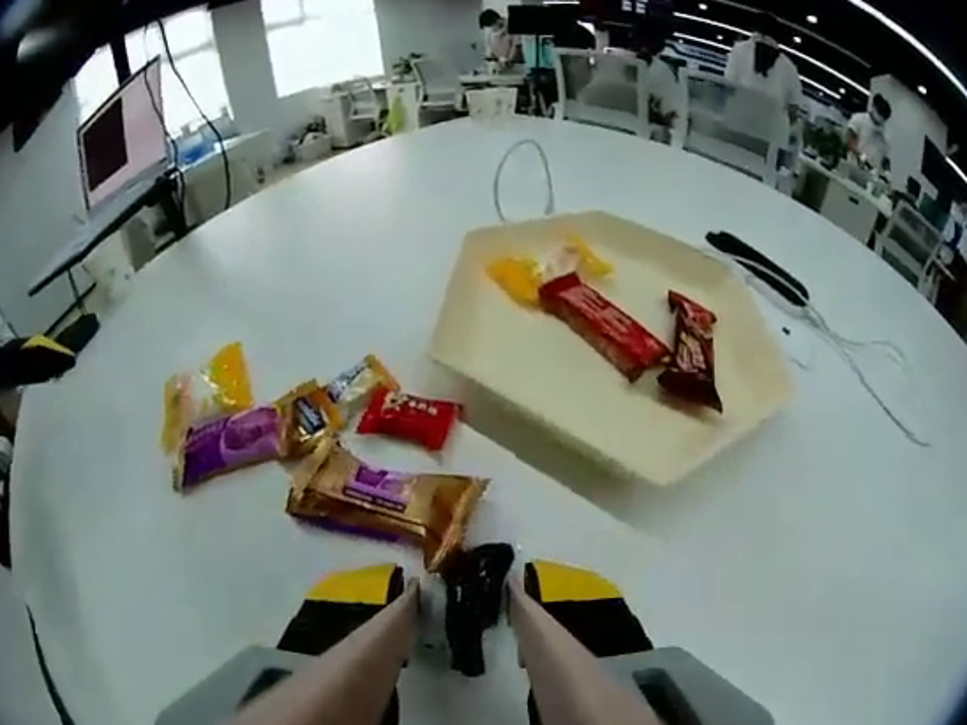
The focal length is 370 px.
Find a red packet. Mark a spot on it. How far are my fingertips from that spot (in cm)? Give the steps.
Where the fingertips would meet: pixel (495, 543), depth ≈ 12.8 cm
Red packet: pixel (413, 418), depth ≈ 16.8 cm
Ahead = object depth - fingertip depth = 16.8 - 12.8 = 4.0 cm
Right of the fingertips ≈ -3.4 cm
Down from the fingertips ≈ -4.3 cm
Distance = √(ahead² + right² + down²) = √(4.0² + (-3.4)² + (-4.3)²) = 6.8 cm
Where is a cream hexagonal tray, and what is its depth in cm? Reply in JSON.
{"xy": [507, 348], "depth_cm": 20.1}
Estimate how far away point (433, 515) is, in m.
0.130
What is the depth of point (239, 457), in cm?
16.1
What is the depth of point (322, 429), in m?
0.171
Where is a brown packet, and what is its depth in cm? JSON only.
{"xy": [339, 493], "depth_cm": 13.8}
